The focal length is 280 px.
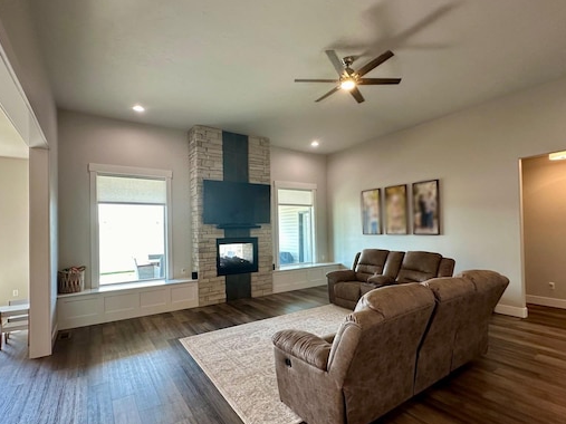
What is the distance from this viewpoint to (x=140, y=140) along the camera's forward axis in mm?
5452

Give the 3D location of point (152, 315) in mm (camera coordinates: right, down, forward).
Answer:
(-2287, 1829, 4945)

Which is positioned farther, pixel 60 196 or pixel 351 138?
pixel 351 138

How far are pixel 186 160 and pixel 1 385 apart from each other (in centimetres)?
428

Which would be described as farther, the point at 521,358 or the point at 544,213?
the point at 544,213

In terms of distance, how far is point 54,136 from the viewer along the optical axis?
4.20 meters

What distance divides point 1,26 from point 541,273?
24.5ft

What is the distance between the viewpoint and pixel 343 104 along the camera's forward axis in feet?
15.8

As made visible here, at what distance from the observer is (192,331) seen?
13.3 feet

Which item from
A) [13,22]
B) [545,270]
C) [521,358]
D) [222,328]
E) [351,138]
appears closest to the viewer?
[13,22]

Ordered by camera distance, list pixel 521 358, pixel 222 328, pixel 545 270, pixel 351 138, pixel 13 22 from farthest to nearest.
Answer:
pixel 351 138, pixel 545 270, pixel 222 328, pixel 521 358, pixel 13 22

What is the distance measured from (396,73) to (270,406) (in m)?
4.15

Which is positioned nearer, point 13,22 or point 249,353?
point 13,22

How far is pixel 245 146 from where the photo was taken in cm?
632

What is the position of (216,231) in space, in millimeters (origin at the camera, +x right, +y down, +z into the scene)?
(-1359, 419, 5798)

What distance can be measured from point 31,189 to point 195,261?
2.80m

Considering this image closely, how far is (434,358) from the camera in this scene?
2.34m

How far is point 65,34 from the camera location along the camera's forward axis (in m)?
3.02

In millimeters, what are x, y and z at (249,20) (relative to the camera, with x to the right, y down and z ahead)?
(-321, -1848, 2857)

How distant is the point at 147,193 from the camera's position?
5.50 metres

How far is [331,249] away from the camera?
788cm

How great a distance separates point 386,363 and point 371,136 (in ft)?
18.5

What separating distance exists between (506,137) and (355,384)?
4765 millimetres
